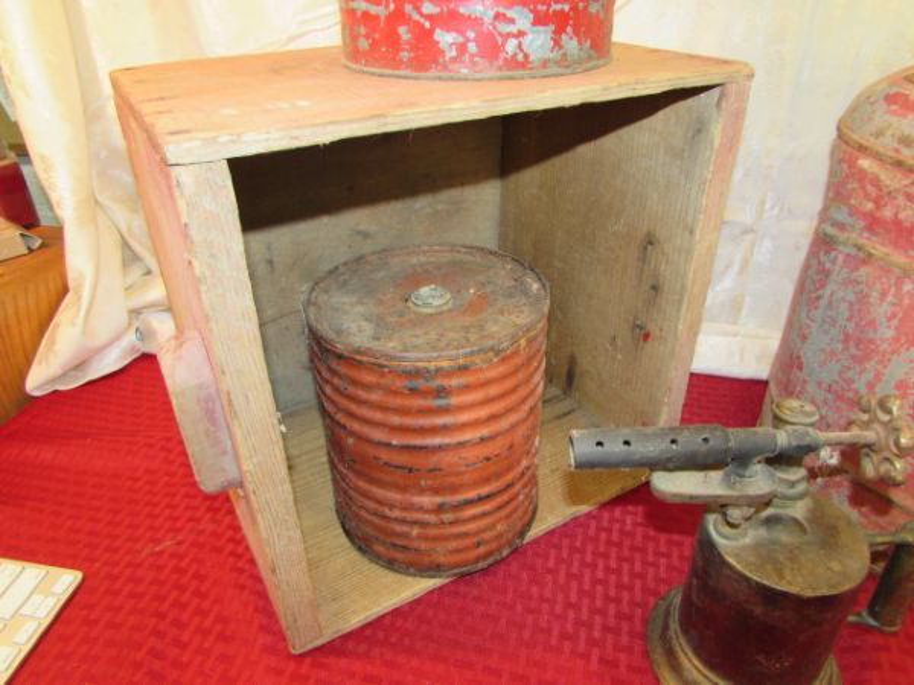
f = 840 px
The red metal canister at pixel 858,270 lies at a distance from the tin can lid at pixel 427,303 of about twenty-seven centimetres.
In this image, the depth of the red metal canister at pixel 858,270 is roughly fifty-three centimetres.
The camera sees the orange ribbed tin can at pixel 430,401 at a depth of forty-nine centimetres.
